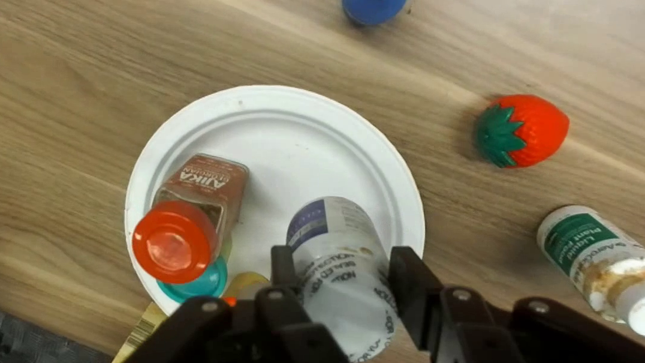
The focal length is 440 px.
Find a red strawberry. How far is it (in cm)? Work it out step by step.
Location: (532, 131)
Edges: (520, 167), (524, 95)
Size in the image = sqrt((524 - 520)^2 + (167 - 95)^2) = 72 px
Actual size: about 4.1 cm
Distance from the camera = focal length * actual size / size in the image = 440 * 4.1 / 72 = 25.1 cm
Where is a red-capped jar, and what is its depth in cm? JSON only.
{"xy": [204, 203], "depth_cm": 24.5}
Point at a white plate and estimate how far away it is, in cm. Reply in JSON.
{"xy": [297, 140], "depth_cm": 30.6}
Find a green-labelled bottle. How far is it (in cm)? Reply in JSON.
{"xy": [591, 254], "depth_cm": 24.9}
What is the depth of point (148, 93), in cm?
31.2
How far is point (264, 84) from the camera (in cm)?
28.0
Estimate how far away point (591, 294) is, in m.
0.242
